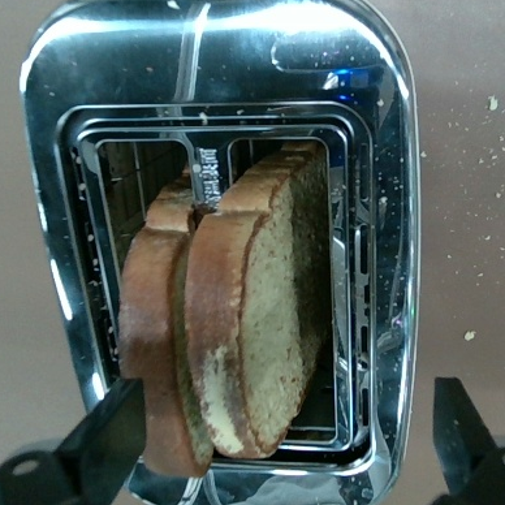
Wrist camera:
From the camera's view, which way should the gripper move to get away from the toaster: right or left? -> Right.
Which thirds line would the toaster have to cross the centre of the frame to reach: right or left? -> Right.
